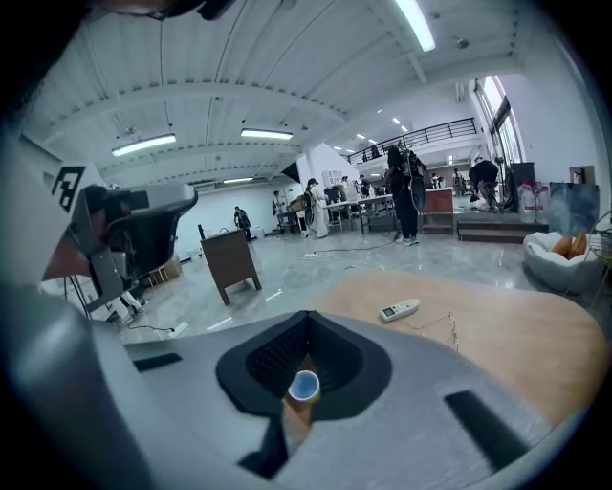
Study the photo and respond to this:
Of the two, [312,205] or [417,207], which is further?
[312,205]

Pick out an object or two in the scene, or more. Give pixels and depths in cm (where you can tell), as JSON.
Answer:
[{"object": "remote", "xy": [401, 309], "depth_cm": 34.8}, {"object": "cup", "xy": [304, 387]}, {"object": "dark cabinet", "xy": [229, 264], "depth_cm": 140.9}]

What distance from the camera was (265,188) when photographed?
5904 mm

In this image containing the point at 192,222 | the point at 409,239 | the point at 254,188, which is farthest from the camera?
the point at 254,188

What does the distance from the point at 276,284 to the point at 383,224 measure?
2652 millimetres

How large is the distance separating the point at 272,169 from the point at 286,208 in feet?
5.58

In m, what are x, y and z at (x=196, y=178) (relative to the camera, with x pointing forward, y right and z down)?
(3.889, -3.754, -2.054)

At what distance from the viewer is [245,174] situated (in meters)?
4.86

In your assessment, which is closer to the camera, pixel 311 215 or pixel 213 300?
pixel 213 300

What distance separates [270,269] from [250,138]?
10.634 ft

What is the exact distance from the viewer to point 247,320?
111.3 centimetres

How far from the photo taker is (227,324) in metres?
1.07

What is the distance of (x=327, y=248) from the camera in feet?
8.93

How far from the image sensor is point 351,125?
112.89 inches

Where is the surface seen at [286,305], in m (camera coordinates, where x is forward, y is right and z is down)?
(1.245, -0.201, 0.611)

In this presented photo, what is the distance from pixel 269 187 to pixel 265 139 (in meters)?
2.81

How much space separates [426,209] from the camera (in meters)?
2.02

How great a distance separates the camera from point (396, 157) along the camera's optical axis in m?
1.65
